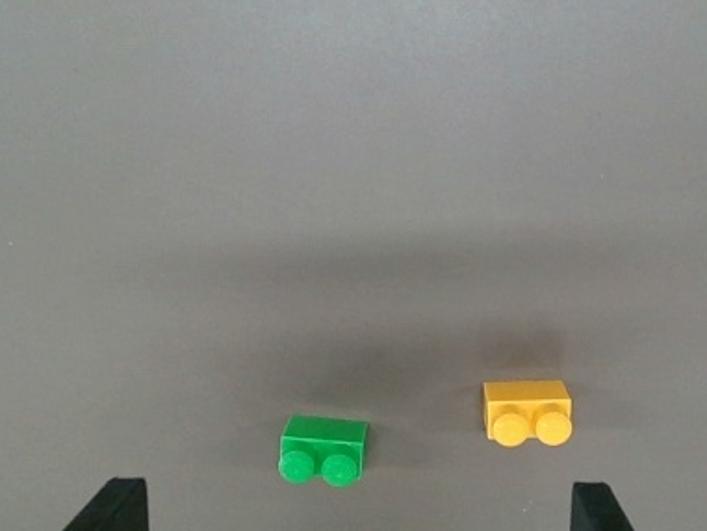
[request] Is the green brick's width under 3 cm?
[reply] No.
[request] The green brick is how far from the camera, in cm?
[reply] Roughly 53.6 cm.
